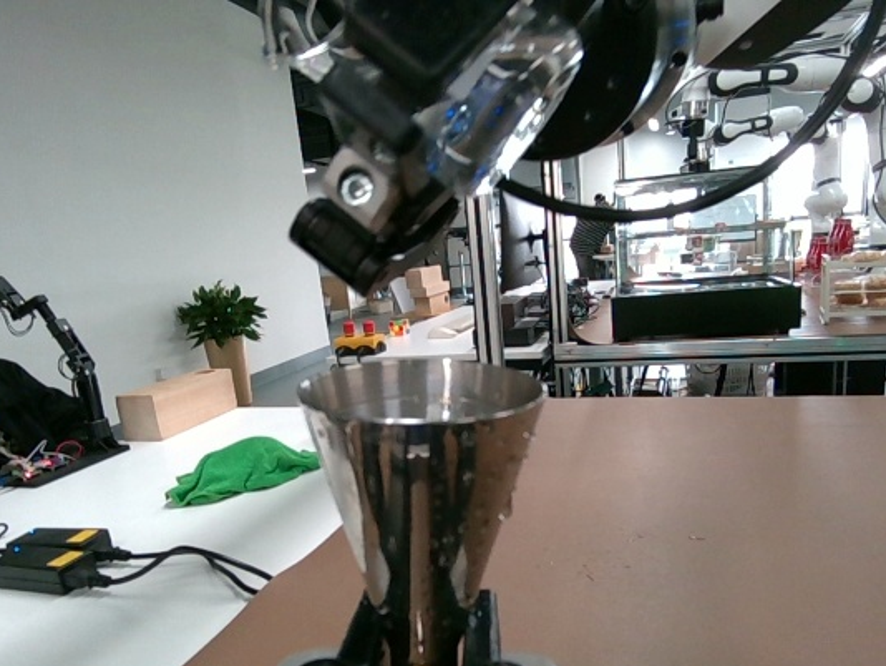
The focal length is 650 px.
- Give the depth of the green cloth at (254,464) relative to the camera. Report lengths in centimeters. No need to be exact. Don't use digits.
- ninety-four centimetres
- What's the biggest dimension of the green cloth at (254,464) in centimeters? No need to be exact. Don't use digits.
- eighteen centimetres
